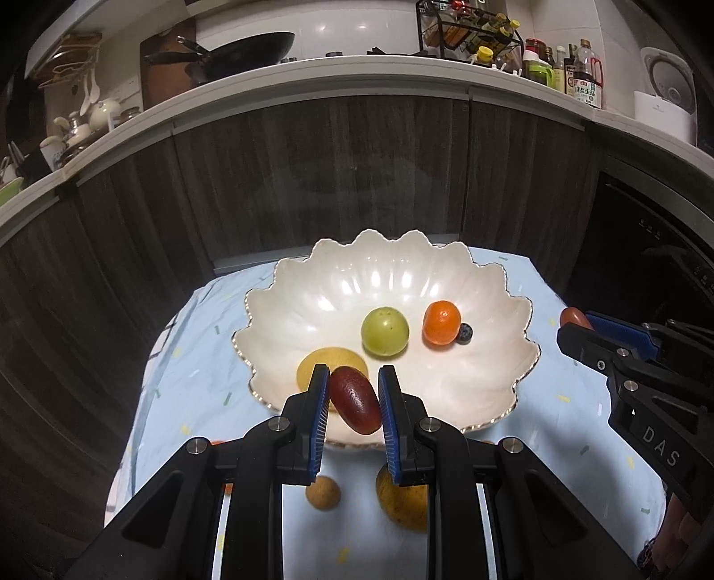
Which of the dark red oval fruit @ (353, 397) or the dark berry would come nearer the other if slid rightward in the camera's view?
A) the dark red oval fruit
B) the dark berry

A

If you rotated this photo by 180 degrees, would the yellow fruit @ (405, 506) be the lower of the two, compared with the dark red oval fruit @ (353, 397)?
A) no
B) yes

A

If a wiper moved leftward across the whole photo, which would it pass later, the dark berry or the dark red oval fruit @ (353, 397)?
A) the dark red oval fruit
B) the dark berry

A

